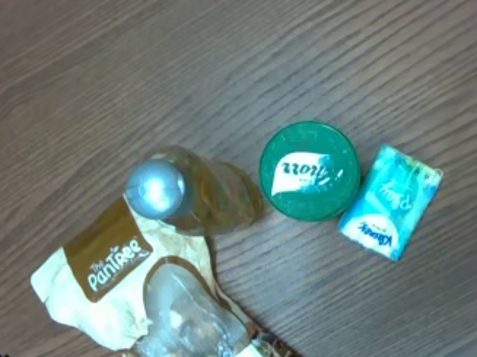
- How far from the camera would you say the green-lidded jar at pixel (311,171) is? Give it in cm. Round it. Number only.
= 30
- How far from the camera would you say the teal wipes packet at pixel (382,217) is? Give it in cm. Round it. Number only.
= 35
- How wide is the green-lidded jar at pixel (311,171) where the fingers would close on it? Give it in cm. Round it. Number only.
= 6
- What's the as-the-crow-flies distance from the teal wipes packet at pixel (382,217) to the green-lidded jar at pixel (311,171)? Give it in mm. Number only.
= 85
